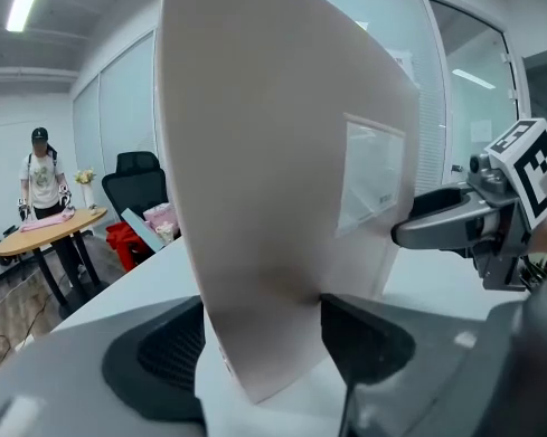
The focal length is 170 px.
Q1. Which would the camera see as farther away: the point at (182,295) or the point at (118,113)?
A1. point at (118,113)

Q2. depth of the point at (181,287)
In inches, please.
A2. 12.3

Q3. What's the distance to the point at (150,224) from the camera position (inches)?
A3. 40.6

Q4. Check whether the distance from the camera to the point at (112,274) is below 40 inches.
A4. No.

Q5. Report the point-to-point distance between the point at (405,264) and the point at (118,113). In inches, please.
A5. 93.9

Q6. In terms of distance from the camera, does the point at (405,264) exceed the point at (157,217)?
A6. No.

